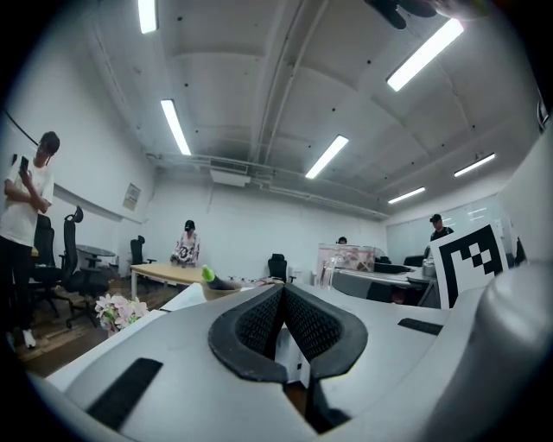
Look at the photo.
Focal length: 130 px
point column 352, row 219 or the bowl near column 214, row 293 nearer camera: bowl near column 214, row 293
point column 324, row 235 rearward offset from point column 306, row 117 (metres): 1.88
point column 363, row 228 depth from viewpoint (metres): 4.68
point column 181, row 155 depth estimate (metres): 2.73
front-most of point column 206, row 227, point column 181, row 129: point column 181, row 129
distance between the bowl near column 214, row 293 and point column 306, row 117 (metres): 3.01
